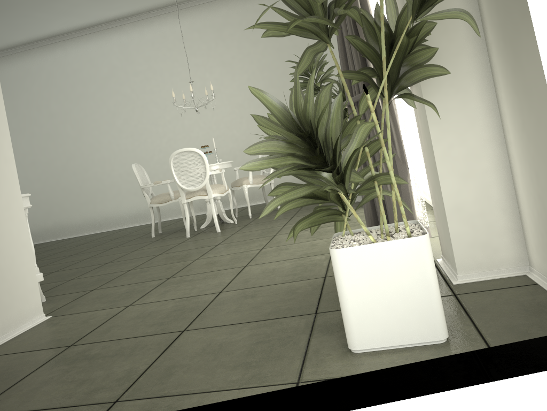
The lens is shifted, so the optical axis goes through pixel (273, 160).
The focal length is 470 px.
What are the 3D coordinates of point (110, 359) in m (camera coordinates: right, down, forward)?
(-0.68, 0.83, 1.96)

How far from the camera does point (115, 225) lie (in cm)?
934

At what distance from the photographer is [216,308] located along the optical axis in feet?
7.95

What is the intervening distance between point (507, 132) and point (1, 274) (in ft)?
8.92

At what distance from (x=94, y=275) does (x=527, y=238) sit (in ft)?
11.6

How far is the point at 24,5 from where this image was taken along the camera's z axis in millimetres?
7734

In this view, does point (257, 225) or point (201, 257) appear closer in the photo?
point (201, 257)

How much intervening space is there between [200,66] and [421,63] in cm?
750

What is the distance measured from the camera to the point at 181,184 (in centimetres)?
569

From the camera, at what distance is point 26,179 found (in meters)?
9.67

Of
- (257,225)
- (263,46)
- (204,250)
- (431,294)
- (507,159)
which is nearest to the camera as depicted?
(431,294)

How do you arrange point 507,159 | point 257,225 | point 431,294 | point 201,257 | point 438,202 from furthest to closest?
1. point 257,225
2. point 201,257
3. point 438,202
4. point 507,159
5. point 431,294

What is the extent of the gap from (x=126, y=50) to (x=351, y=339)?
28.5ft

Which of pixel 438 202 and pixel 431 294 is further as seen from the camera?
pixel 438 202

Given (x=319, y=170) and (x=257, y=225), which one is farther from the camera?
(x=257, y=225)

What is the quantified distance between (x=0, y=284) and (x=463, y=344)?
2.42m

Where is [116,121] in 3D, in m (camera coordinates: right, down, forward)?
(-3.10, -0.77, 9.28)

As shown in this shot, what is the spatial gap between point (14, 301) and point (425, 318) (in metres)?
2.33

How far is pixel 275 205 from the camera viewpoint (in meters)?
1.56

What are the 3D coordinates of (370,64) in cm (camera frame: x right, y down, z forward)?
(50, -50, 244)

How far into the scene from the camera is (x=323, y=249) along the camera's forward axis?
3418 mm

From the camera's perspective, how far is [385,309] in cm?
154

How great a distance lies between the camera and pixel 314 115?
150 centimetres
